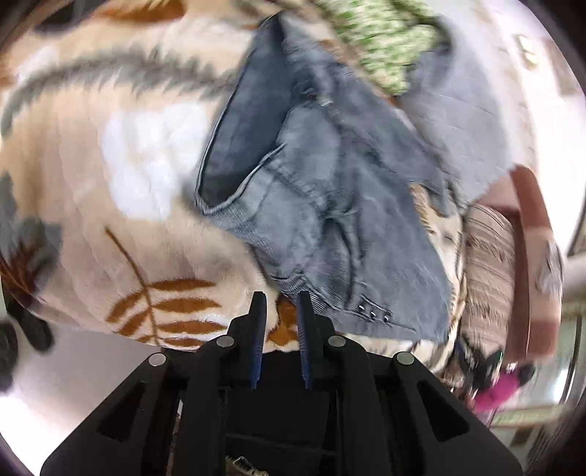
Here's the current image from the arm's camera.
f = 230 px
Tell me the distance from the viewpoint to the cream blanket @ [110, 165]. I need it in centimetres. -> around 10.7 centimetres
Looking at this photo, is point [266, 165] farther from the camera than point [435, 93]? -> no
